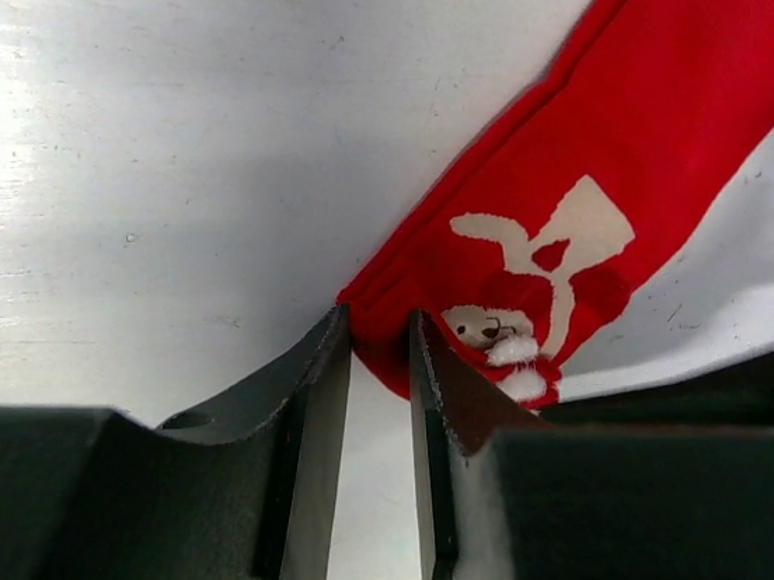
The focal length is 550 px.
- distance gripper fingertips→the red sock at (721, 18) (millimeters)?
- approx. 125 millimeters
